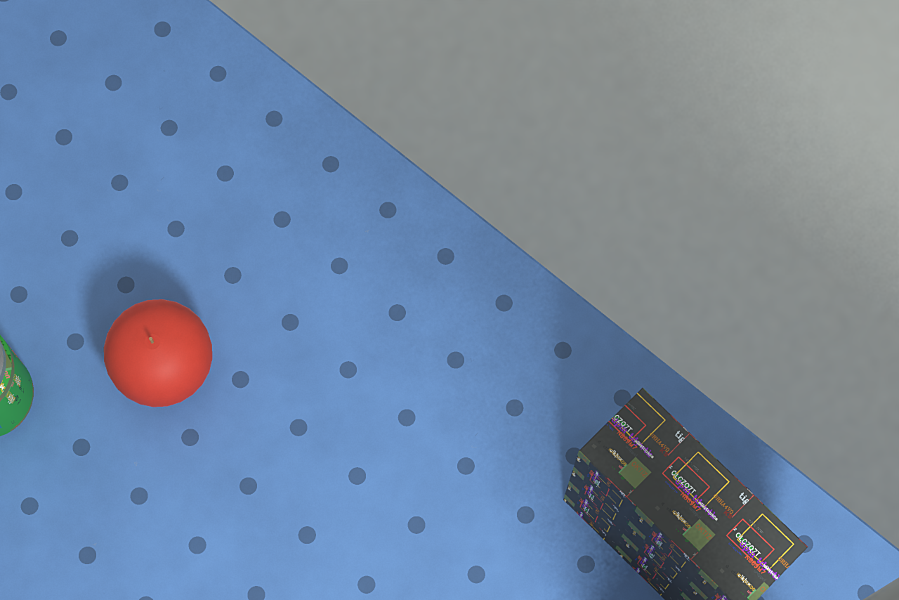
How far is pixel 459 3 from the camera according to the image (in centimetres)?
264.6

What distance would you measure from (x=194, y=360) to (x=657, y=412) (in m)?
0.37

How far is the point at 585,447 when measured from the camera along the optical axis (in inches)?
62.91

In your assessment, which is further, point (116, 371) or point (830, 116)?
point (830, 116)

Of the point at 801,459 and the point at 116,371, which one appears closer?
the point at 116,371

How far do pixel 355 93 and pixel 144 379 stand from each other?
0.92m

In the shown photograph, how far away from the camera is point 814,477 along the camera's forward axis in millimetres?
2517

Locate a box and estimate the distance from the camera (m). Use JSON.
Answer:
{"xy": [677, 509], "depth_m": 1.588}

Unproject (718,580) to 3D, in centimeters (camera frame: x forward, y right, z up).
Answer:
(157.6, 18.0, -18.8)

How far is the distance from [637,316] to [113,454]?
89.0cm

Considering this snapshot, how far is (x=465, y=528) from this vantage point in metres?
1.79

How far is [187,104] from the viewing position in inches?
73.80

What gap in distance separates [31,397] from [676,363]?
93.4 cm

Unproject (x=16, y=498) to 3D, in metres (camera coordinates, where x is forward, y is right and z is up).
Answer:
(1.797, -0.331, -0.152)

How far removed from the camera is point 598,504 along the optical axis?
5.550 ft

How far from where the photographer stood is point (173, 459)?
1.80 m

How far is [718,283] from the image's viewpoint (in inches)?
101.12

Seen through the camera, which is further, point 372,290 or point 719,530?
point 372,290
